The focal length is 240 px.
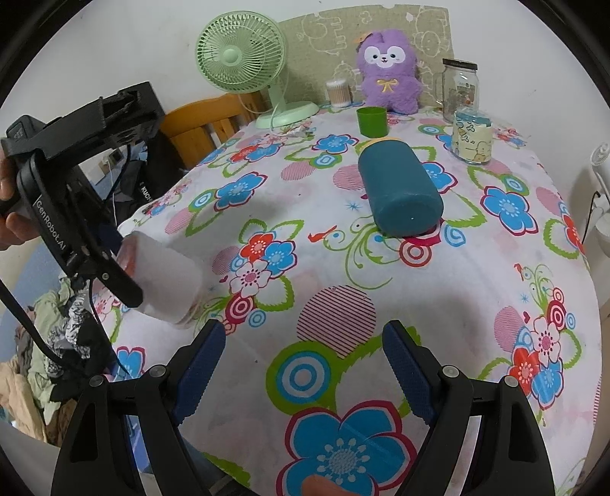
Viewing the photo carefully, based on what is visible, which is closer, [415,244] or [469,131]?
[415,244]

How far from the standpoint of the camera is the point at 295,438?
12.1cm

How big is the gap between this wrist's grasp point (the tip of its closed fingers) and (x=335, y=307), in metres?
0.05

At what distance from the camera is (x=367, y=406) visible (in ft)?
0.41

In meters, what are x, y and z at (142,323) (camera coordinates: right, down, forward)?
(-0.184, 0.072, 0.215)

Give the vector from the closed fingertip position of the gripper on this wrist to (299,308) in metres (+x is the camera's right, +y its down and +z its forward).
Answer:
(-0.005, 0.001, 0.056)

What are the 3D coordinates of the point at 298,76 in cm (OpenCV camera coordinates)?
(-1.7, -51.9, 51.4)

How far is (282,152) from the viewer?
1.259 ft

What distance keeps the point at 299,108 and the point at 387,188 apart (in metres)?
0.47

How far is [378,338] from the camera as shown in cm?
15.3

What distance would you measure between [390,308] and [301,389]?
86 millimetres

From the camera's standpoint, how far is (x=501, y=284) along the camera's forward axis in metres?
0.14

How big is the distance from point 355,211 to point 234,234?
14.1cm

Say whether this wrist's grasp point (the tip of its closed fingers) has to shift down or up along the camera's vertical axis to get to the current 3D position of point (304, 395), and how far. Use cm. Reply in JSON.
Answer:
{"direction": "down", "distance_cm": 5.4}

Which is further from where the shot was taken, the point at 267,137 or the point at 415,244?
the point at 267,137

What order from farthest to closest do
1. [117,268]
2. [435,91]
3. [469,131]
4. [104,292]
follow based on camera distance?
[435,91] > [104,292] > [469,131] > [117,268]

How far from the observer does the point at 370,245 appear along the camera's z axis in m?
0.21

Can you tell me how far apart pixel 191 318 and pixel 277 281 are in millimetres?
93

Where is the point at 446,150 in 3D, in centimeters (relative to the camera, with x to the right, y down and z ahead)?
(22.0, -17.0, 28.5)

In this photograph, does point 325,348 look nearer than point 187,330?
Yes

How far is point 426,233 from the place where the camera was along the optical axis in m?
0.20

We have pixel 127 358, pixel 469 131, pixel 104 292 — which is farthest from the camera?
pixel 104 292

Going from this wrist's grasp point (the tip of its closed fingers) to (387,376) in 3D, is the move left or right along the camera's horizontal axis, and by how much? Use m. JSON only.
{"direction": "right", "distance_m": 0.054}

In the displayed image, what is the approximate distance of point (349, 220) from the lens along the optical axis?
0.23 meters

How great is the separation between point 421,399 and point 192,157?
1137 millimetres

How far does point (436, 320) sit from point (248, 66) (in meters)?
0.54

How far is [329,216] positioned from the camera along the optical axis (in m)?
0.24
